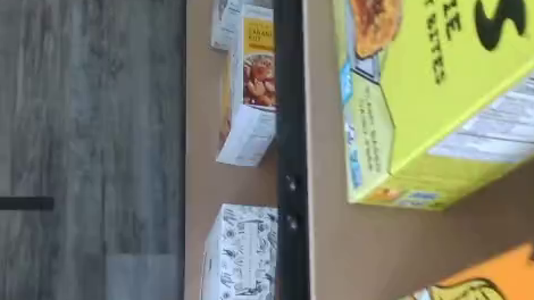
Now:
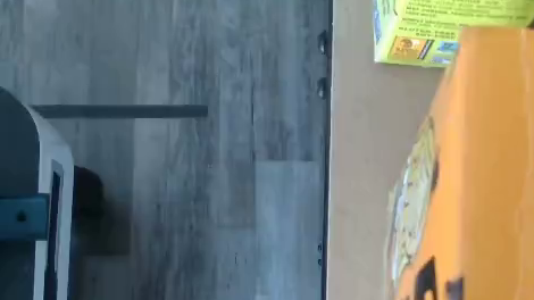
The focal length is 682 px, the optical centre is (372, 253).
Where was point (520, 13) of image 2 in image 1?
[483, 177]
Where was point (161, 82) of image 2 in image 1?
[3, 172]
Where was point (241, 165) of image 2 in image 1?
[91, 258]
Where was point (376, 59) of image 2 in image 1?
[351, 200]
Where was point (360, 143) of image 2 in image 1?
[340, 272]
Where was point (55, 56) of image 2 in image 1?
out of view
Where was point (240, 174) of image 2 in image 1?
[89, 268]
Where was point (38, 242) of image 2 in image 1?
out of view
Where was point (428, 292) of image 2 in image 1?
out of view
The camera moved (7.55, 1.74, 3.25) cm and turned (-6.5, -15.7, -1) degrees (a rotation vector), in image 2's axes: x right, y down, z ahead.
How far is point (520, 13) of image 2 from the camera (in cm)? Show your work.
Same point in image 1: (483, 177)
Lens distortion: small
Corrected for the turn = (483, 177) rotated by (6.5, 15.7, 1) degrees = (696, 90)
Disparity in x = 696 - 520 = 176 px
Pixels from centre = 696 - 372 = 324 px
Depth = (focal length · move right - pixels from centre · move ahead) / disparity = (682 · 7.55 - 324 · 3.25) / 176 = (5149.1 - 1053) / 176 = 4096.1 / 176 = 23.3 cm
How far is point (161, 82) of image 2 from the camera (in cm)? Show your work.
Same point in image 1: (3, 172)
Lens distortion: small
Corrected for the turn = (3, 172) rotated by (6.5, 15.7, 1) degrees = (216, 99)
Disparity in x = 216 - 161 = 55 px
Pixels from centre = 216 - 372 = -156 px
Depth = (focal length · move right - pixels from centre · move ahead) / disparity = (682 · 7.55 - (-156) · 3.25) / 55 = (5149.1 - (-507)) / 55 = 5656.1 / 55 = 102.8 cm
